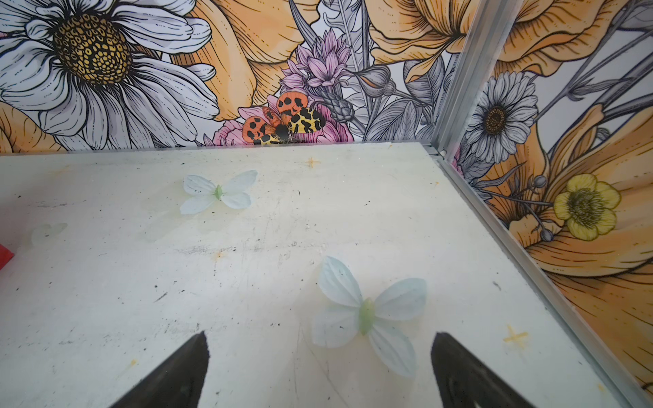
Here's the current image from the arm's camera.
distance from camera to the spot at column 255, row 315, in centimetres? Approx. 20.1 cm.
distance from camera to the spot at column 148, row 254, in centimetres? Approx. 24.3 cm.
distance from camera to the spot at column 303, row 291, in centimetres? Approx. 21.6 cm.
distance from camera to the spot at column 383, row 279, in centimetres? Approx. 22.6 cm.
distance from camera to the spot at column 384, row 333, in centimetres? Approx. 19.2 cm.
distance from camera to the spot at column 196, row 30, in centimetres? Approx. 32.1 cm.
